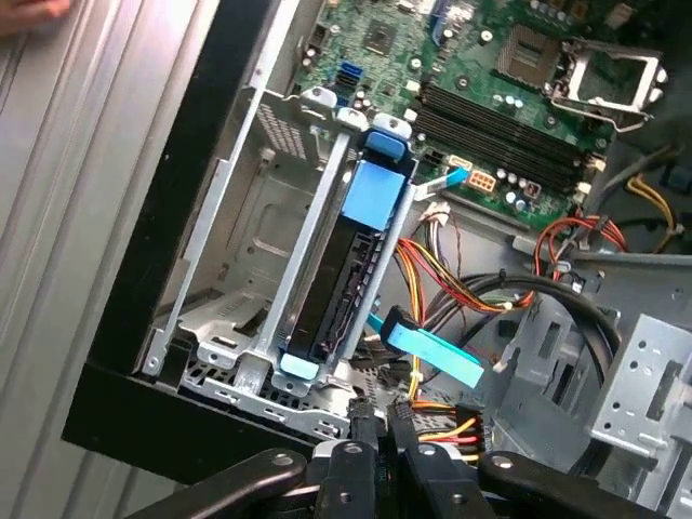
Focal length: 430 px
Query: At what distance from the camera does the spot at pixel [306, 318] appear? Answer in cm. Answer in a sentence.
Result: From the lens, the spot at pixel [306, 318] is about 19.7 cm away.
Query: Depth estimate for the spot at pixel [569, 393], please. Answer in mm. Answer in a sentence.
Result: From where the picture was taken, the spot at pixel [569, 393] is about 341 mm away.
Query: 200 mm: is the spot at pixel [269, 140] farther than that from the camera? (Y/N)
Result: Y.
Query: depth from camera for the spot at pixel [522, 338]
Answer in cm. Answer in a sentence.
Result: Along the camera's viewing axis, the spot at pixel [522, 338] is 29.9 cm out.
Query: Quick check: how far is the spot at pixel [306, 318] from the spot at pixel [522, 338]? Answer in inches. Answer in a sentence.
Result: The distance separating the spot at pixel [306, 318] and the spot at pixel [522, 338] is roughly 7.0 in.
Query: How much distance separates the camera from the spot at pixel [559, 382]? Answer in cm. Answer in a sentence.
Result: The distance between the lens and the spot at pixel [559, 382] is 34.9 cm.
